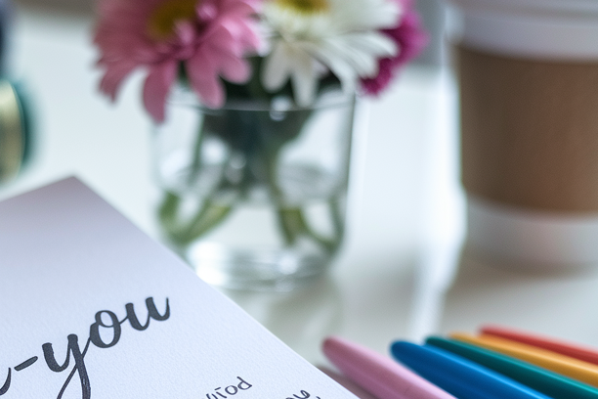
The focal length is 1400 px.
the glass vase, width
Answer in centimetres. 6 centimeters
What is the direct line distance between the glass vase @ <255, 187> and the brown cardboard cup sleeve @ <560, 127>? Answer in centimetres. 10 centimeters
